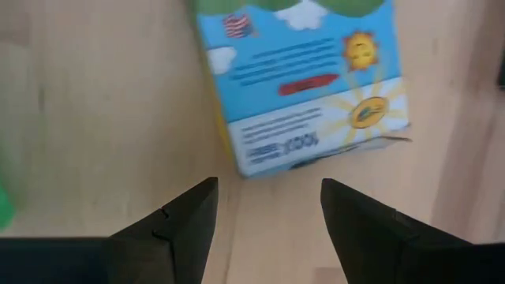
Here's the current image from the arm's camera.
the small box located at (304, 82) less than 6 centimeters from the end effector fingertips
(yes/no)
Yes
